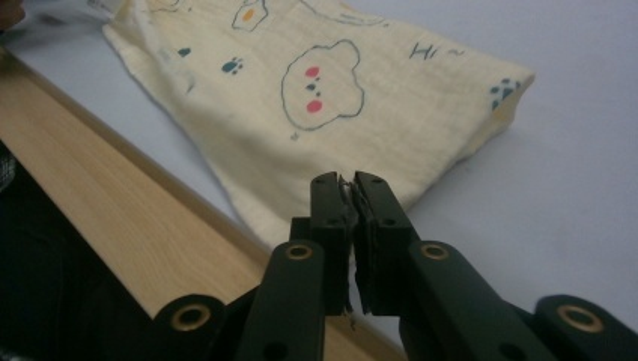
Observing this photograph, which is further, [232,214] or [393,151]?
[232,214]

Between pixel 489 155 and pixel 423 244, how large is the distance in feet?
0.33

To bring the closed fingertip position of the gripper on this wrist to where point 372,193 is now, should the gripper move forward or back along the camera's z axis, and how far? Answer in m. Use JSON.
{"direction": "back", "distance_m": 0.020}

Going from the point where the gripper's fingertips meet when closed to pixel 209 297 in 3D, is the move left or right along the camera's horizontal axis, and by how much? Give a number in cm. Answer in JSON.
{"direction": "left", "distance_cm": 2.9}

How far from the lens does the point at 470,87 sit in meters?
0.14

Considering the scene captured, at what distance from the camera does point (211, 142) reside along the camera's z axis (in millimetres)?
181

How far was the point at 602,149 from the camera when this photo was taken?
0.478ft

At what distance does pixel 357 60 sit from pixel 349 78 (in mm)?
12

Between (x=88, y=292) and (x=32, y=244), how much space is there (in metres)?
0.07

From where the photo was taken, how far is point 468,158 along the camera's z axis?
0.497ft

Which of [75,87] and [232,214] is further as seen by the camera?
[75,87]

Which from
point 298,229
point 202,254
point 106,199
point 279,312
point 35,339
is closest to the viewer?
point 279,312

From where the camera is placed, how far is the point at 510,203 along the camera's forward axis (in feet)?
0.45

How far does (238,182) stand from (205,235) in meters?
0.03

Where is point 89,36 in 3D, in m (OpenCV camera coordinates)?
(-0.196, -0.123, 0.278)

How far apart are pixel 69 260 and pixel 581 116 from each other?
1.183ft

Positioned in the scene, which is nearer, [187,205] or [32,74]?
[187,205]

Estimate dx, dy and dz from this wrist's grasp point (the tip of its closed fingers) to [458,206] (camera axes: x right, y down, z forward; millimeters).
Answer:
(50, 5, 26)

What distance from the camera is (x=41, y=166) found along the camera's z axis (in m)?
0.22

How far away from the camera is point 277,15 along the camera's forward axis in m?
0.21

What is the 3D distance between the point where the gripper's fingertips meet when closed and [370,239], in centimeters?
3.4

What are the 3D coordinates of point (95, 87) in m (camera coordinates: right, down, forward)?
(-0.161, -0.066, 0.234)

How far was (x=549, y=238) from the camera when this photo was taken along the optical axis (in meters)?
0.13

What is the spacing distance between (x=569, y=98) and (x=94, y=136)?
11.20 inches

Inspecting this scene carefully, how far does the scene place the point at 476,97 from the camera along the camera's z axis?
13.9 cm

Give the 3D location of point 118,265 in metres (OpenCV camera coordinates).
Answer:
(-0.101, 0.043, 0.164)

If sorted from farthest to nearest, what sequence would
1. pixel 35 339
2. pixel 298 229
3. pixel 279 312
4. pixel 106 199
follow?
pixel 35 339, pixel 106 199, pixel 298 229, pixel 279 312
